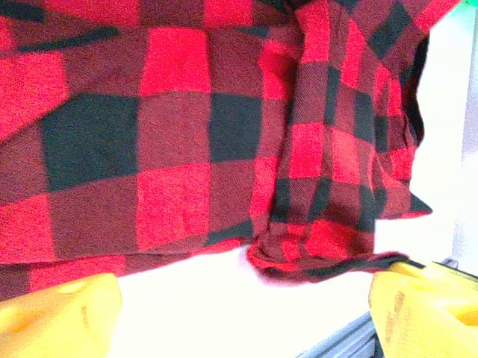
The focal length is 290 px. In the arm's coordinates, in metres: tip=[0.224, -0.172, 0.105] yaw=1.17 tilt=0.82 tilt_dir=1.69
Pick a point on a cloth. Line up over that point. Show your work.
Cloth: at (175, 130)
Spot straight below the gripper: (146, 240)
Offset right in the image ≈ 0.015 m
Offset up in the image ≈ 0.055 m
Image right, in the arm's axes = (cos(yaw), sin(yaw)) = (cos(1.17), sin(1.17)) = (0.390, 0.921)
Image up, in the arm's axes = (-sin(yaw), cos(yaw)) = (-0.921, 0.390)
Move = offset right × image right + offset up × image up = 0.015 × (0.390, 0.921) + 0.055 × (-0.921, 0.390) = (-0.045, 0.035) m
Goal = tip + move = (0.224, -0.172) + (-0.045, 0.035) = (0.179, -0.137) m
Length of the move = √((-0.045)² + 0.035²) = 0.057 m
Lined up before the move (within 0.02 m)? 0.057 ≥ 0.02, so no
